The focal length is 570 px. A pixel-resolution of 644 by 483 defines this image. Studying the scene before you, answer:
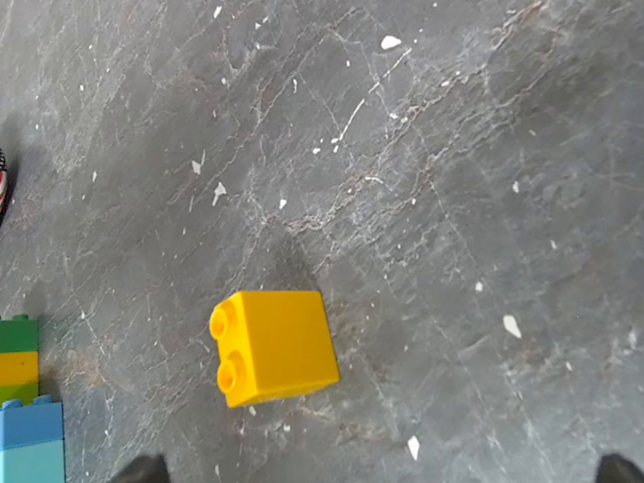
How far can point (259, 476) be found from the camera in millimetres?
243

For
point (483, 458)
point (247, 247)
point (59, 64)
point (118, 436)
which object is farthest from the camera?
point (59, 64)

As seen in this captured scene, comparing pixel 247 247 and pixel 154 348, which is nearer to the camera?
pixel 247 247

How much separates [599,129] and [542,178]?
21 mm

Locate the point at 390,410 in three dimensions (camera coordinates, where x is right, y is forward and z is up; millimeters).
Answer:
(24, 199, -51)

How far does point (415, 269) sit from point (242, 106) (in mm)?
124

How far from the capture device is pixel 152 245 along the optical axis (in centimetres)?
31.6

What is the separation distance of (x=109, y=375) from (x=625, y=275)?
0.275 m

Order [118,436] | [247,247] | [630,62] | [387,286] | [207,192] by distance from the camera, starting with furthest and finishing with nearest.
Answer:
1. [118,436]
2. [207,192]
3. [247,247]
4. [387,286]
5. [630,62]

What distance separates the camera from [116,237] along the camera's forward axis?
345 millimetres

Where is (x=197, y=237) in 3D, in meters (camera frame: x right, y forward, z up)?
(-0.058, 0.287, 0.004)

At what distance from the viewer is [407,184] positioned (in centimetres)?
19.9

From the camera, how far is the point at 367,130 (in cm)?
21.4

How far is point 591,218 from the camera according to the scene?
0.501 feet

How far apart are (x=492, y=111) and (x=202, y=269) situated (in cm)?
16.0

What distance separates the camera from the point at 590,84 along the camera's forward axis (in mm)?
154

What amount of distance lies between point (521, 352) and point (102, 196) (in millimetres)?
277

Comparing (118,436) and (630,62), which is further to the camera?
(118,436)

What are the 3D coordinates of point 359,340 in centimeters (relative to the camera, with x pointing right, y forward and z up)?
(1.5, 21.1, -3.1)

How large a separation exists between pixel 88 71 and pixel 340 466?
1.002 feet

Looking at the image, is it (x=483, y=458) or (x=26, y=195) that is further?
(x=26, y=195)

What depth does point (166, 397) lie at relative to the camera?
0.964 feet

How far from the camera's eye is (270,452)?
0.240 meters
